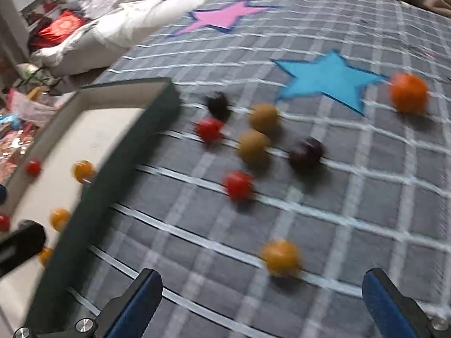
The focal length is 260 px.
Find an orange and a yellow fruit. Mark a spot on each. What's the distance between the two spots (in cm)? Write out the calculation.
Orange: at (409, 93), depth ≈ 17.8 cm
Yellow fruit: at (281, 258), depth ≈ 13.8 cm
Offset in the image plane ≈ 17.1 cm
Depth offset = 17.8 − 13.8 = 4.0 cm
Distance = √(offset in the image plane² + depth offset²) = √(17.1² + 4.0²) = 17.6 cm
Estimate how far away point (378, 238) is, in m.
0.149
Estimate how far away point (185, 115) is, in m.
0.243
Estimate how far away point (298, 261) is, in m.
0.140
